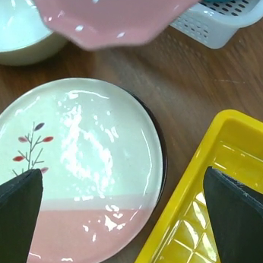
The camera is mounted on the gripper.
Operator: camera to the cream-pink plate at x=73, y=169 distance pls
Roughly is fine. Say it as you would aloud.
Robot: Three hundred seventeen millimetres.
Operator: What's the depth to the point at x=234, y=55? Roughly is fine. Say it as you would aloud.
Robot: Four hundred twenty-one millimetres.
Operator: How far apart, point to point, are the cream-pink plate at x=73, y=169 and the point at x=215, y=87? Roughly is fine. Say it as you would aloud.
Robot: Two hundred twenty-one millimetres.
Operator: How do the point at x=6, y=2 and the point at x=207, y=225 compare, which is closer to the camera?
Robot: The point at x=207, y=225.
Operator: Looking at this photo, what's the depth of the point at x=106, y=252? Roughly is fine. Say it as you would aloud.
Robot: Two hundred seventy-seven millimetres.
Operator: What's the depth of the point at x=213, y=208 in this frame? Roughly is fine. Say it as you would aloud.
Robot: One hundred thirty-one millimetres.
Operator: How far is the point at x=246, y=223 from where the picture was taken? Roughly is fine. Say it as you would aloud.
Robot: Ninety-six millimetres.
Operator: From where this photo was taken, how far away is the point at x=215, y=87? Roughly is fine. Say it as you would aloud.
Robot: Four hundred seven millimetres.
